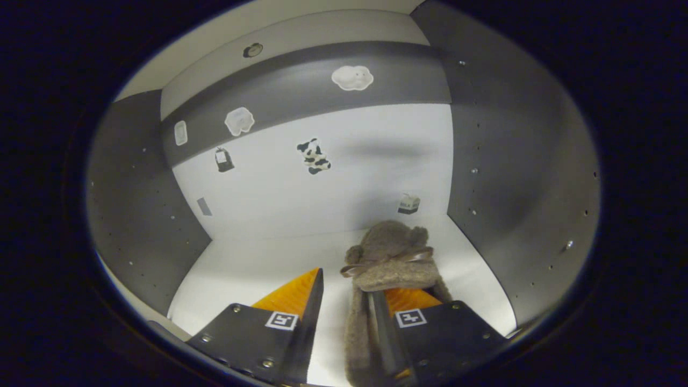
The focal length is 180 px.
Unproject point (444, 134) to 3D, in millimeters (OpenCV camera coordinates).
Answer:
(140, -99, 198)

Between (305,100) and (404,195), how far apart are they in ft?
0.66

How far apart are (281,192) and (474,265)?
0.30 meters

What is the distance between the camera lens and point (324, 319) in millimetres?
155

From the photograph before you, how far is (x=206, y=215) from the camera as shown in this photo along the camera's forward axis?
260mm

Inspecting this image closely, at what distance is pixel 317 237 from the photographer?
0.28 metres

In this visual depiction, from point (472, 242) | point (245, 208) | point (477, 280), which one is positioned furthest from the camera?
point (245, 208)

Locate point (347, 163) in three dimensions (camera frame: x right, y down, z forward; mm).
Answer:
(4, -50, 219)

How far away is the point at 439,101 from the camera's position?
172mm

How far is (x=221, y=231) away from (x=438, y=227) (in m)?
0.41

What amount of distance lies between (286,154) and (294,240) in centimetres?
16.1

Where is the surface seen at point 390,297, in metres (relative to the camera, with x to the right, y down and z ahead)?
(0.029, 0.073, 0.091)

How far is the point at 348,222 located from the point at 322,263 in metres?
0.08

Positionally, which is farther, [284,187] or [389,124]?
[284,187]

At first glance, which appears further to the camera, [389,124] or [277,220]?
[277,220]

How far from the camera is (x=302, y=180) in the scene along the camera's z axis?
0.23 metres

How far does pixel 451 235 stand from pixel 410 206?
88mm

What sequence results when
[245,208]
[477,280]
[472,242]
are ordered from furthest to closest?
1. [245,208]
2. [472,242]
3. [477,280]

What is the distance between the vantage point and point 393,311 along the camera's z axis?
0.07 metres

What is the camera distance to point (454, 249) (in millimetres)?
204

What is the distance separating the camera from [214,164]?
0.686 ft

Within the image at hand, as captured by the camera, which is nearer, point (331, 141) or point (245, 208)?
point (331, 141)

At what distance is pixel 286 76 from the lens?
154 millimetres
